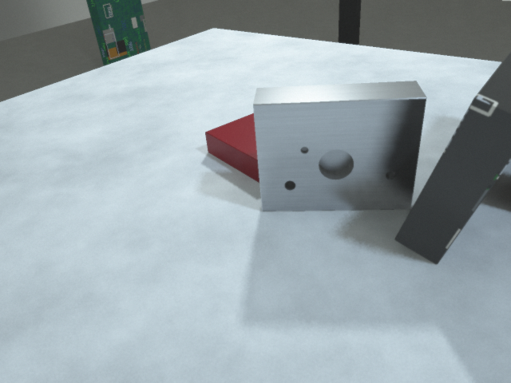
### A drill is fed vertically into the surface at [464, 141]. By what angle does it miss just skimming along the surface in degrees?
approximately 0°

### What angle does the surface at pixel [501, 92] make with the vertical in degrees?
approximately 73°

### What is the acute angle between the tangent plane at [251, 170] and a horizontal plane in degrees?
approximately 90°

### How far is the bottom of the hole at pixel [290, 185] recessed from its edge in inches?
approximately 0.4 in

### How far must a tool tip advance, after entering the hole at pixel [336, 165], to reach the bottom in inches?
approximately 0.4 in

